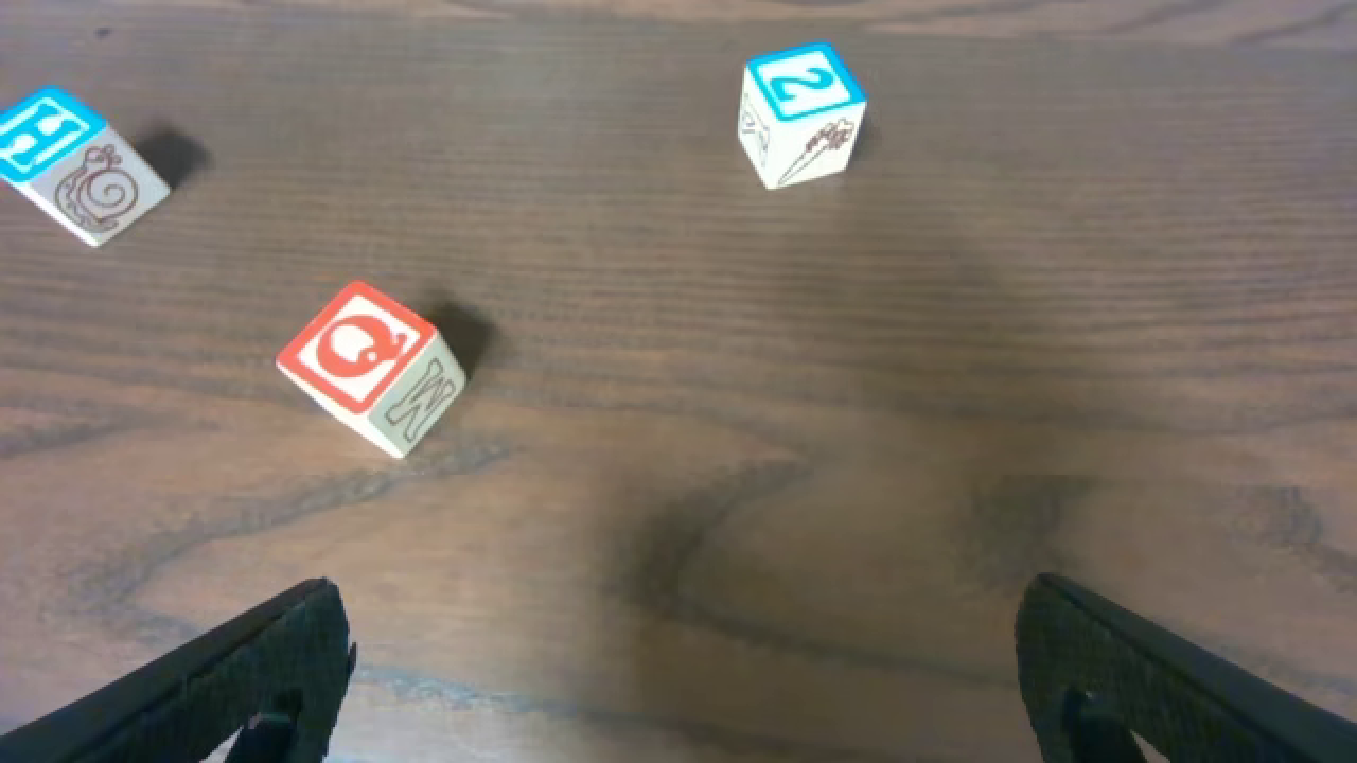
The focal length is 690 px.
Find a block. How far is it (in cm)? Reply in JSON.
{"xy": [369, 361], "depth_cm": 17.1}
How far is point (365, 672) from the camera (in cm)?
16.8
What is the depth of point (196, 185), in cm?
23.4
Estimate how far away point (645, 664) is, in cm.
16.8
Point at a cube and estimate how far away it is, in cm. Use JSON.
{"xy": [802, 102], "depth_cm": 20.8}
